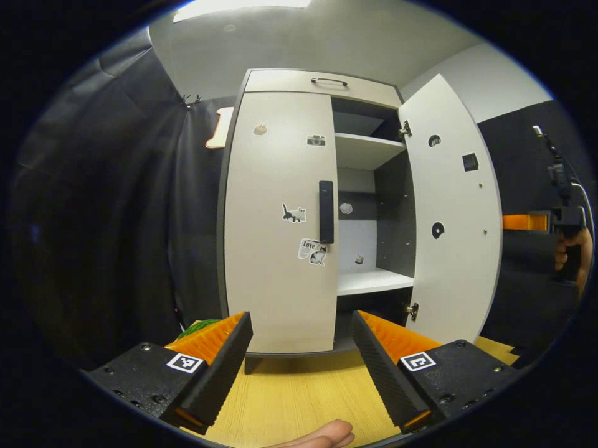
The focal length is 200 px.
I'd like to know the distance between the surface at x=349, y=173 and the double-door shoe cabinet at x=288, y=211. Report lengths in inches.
My estimate is 16.7 inches.

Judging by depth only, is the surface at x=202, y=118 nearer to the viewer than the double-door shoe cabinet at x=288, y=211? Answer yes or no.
no

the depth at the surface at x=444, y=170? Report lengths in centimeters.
I'd estimate 34.0 centimeters.

